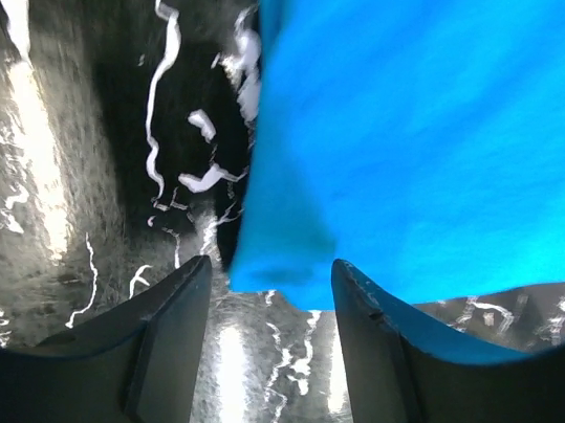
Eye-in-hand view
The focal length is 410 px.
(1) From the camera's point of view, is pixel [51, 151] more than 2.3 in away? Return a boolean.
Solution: True
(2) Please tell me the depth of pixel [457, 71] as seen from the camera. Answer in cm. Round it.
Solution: 14
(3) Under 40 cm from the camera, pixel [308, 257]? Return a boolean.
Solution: True
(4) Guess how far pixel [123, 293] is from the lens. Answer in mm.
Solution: 162
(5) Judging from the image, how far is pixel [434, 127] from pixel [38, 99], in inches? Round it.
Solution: 5
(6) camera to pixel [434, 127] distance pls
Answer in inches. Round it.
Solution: 6
